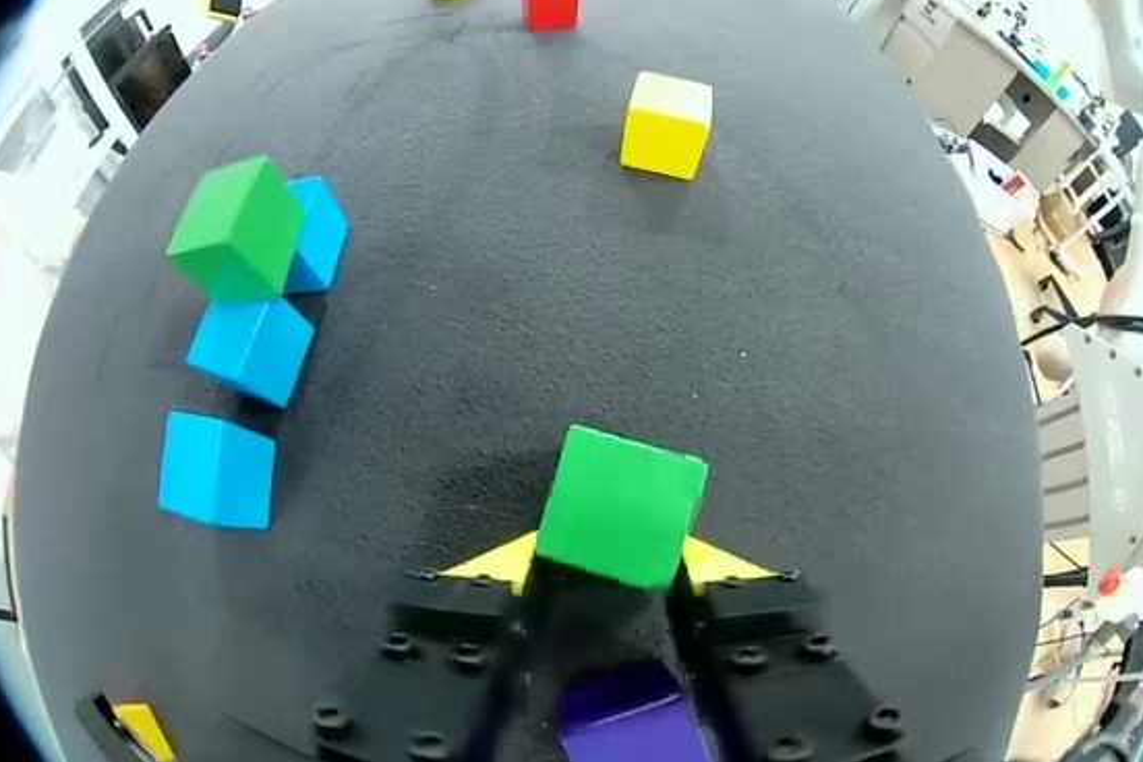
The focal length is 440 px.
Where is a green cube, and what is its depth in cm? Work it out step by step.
Location: (620, 504)
Edge pixels: (551, 488), (688, 529)
Size in the image = sqrt((688 - 551)**2 + (529 - 488)**2) = 143 px
Real size ~ 3.1 cm
Distance from the camera = focal length * real size / size in the image = 440 * 3.1 / 143 = 9.5 cm
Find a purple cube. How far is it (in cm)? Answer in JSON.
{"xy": [632, 740], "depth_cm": 7.2}
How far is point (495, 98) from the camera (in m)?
0.175
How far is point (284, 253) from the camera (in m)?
0.099
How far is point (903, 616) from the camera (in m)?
0.111
